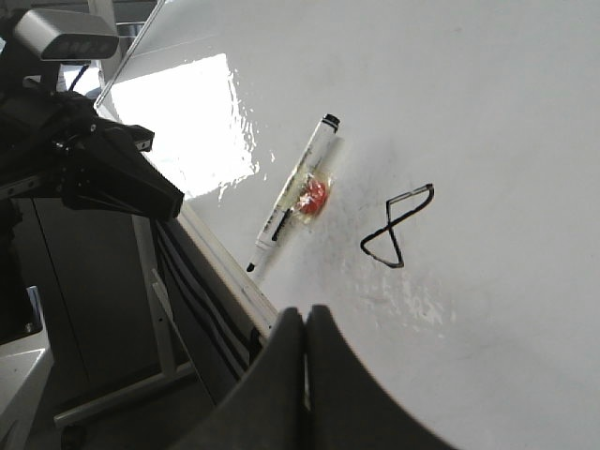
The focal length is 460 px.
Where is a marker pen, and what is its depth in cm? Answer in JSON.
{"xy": [315, 152], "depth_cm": 35.5}
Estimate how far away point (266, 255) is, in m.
0.38
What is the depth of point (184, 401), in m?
1.29
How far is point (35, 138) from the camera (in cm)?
29.8
